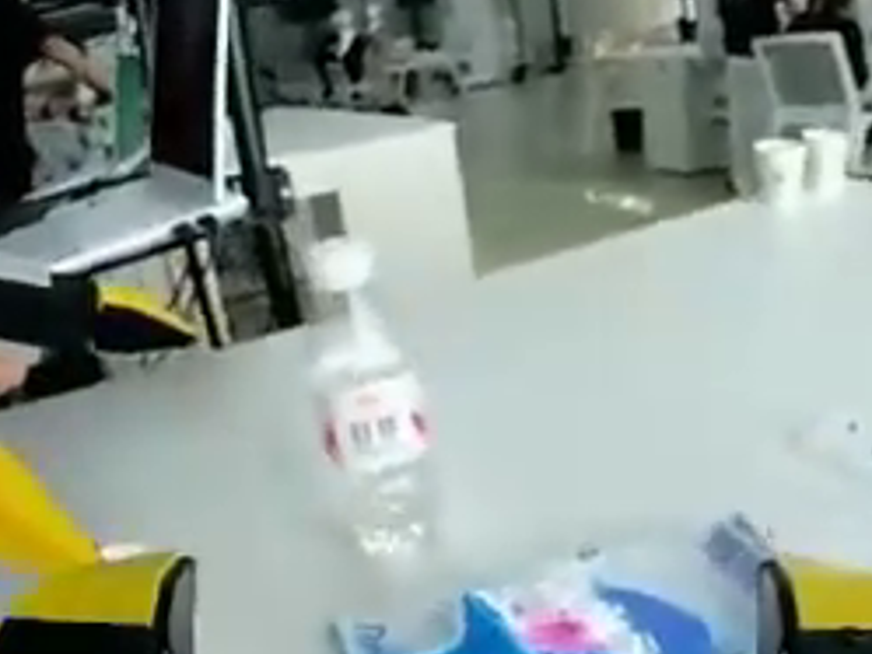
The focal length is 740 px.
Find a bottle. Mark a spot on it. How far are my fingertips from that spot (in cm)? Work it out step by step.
Where the fingertips would meet: at (528, 545), depth ≈ 12.8 cm
Bottle: at (372, 414), depth ≈ 35.9 cm
Ahead = object depth − fingertip depth = 35.9 − 12.8 = 23.1 cm
Right of the fingertips ≈ -5.8 cm
Down from the fingertips ≈ 2.9 cm
Distance = √(ahead² + right² + down²) = √(23.1² + (-5.8)² + 2.9²) = 24.0 cm
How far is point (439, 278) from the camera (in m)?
2.297
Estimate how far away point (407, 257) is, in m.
2.221
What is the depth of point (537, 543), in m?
0.385
